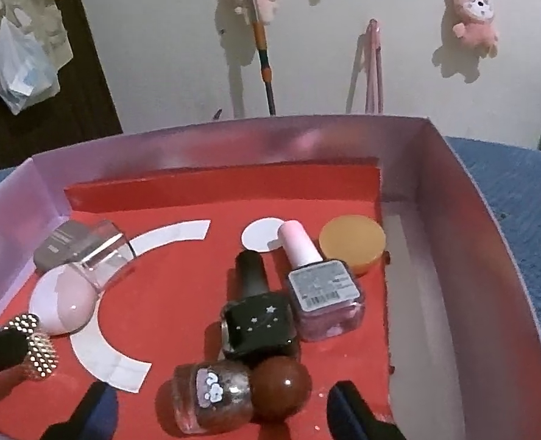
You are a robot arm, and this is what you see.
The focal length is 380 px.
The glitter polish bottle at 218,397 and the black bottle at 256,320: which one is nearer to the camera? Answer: The glitter polish bottle
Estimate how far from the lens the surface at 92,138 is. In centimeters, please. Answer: 134.0 centimeters
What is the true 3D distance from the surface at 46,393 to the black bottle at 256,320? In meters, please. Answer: 0.124 meters
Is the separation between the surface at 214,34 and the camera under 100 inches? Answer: Yep
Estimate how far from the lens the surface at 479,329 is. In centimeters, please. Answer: 13.7 centimeters
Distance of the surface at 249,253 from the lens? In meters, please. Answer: 0.213 meters
